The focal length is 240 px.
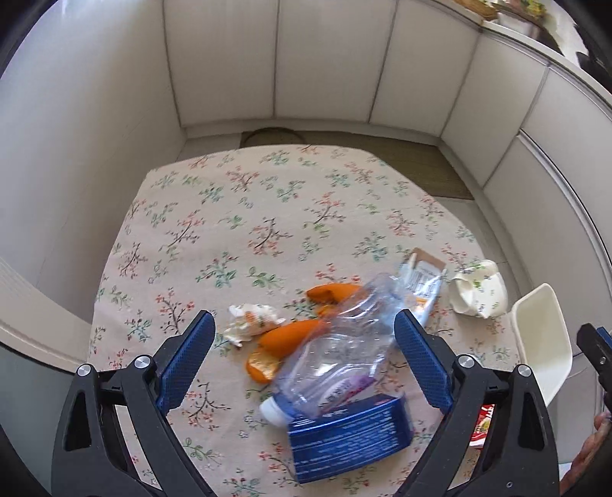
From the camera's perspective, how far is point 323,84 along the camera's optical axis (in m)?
0.731

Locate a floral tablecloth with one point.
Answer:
[237,213]

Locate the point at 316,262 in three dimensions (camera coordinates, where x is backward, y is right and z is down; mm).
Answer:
(-293, 13, 16)

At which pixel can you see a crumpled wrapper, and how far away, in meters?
(251, 320), 0.223 meters

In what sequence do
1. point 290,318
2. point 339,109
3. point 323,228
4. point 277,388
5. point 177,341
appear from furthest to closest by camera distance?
point 339,109, point 323,228, point 290,318, point 277,388, point 177,341

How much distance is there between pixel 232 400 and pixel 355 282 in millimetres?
197

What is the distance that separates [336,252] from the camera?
30.2 cm

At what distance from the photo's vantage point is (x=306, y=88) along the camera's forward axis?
2.437ft

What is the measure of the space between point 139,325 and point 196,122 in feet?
2.901

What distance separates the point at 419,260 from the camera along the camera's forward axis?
272 millimetres

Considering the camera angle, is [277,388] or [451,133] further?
[451,133]

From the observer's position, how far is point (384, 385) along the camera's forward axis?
0.709ft

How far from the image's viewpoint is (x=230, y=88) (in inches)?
27.48

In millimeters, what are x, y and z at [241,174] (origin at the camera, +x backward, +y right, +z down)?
(-351, -102, -120)

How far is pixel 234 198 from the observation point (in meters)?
0.327

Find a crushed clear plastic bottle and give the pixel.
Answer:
(336,343)

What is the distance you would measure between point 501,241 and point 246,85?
1.140 metres

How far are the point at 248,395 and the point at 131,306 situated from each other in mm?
181

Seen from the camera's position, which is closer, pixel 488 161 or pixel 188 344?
pixel 188 344

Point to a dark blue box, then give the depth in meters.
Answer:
(348, 439), 0.152 meters

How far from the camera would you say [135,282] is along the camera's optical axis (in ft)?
0.826
